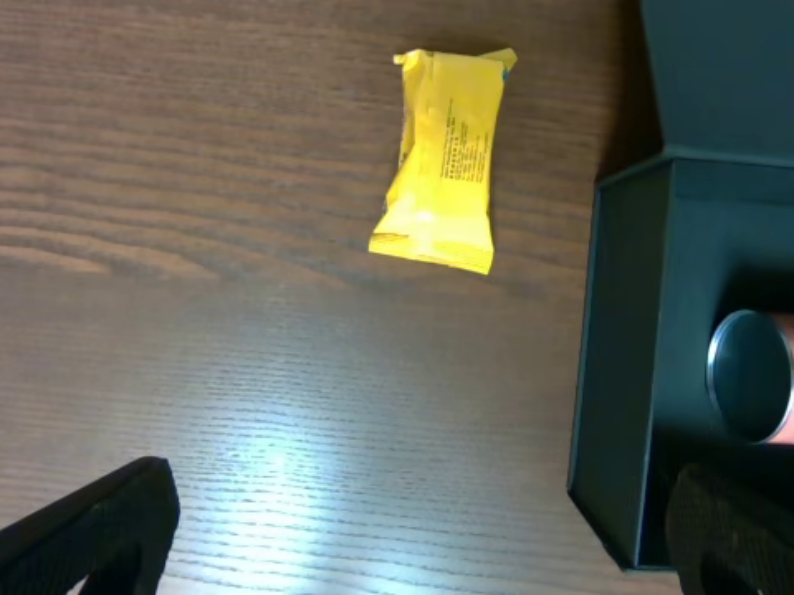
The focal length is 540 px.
- How far should you strafe to line up with the long yellow packet at pixel (432,230), in mm?
= 7 to the right
- What's the along-axis gap between the gripper tips and the long yellow packet at pixel (432,230), in mm? Just the number.
= 194
